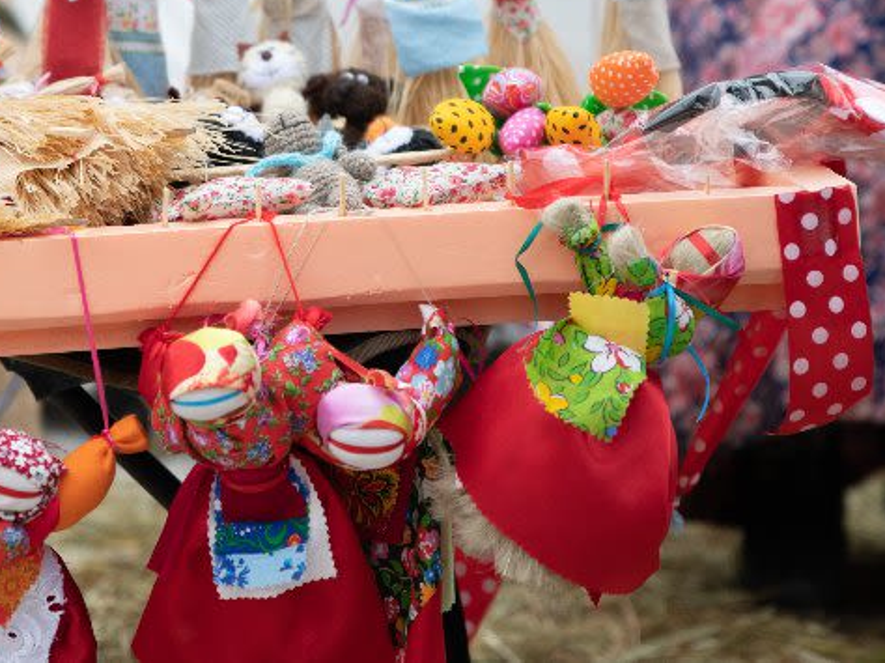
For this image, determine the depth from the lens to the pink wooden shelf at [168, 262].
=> approx. 1.58 metres
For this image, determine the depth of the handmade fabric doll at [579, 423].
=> approx. 1.57 metres
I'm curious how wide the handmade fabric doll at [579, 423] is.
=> approx. 0.14 metres
